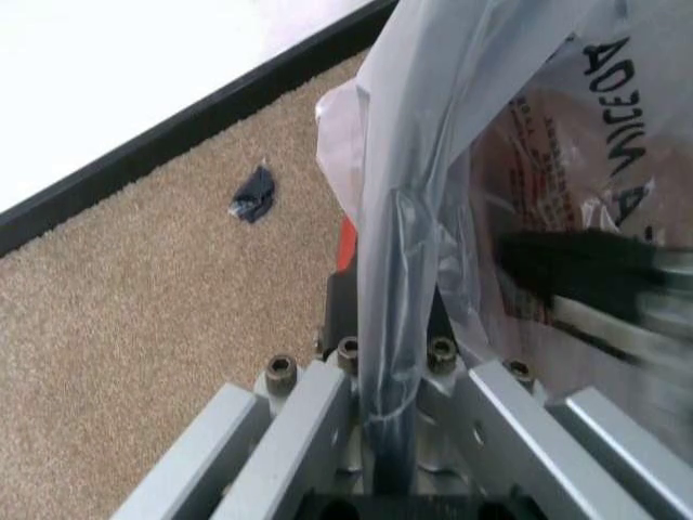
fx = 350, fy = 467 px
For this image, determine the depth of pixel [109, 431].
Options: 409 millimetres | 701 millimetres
409 millimetres

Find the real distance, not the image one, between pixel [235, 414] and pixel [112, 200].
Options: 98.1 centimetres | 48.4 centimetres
48.4 centimetres

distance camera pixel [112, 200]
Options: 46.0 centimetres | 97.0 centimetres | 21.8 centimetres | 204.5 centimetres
46.0 centimetres

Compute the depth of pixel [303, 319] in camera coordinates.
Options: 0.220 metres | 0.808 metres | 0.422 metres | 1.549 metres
0.422 metres

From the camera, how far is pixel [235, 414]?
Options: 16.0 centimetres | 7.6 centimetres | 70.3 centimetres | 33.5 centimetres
7.6 centimetres

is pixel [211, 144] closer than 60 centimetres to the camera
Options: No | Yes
Yes

